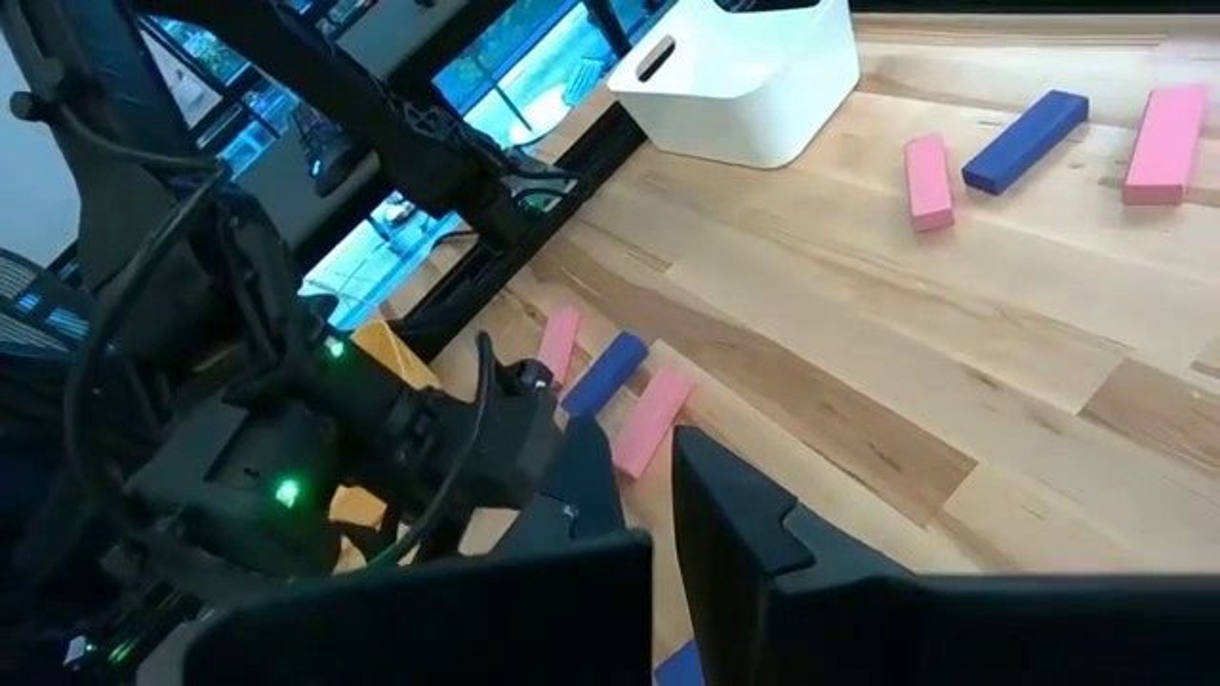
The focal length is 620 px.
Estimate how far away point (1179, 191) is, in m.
0.317
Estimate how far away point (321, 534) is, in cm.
23.8
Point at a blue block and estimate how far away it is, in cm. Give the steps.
Position in the image: (1057, 113)
Edge pixels: (974, 186), (1077, 96)
Span in the image = sqrt((1077 - 974)**2 + (186 - 96)**2) = 137 px
True span ~ 7.9 cm
Distance = focal length * true span / span in the image = 620 * 7.9 / 137 = 35.8 cm
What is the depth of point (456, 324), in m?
0.628
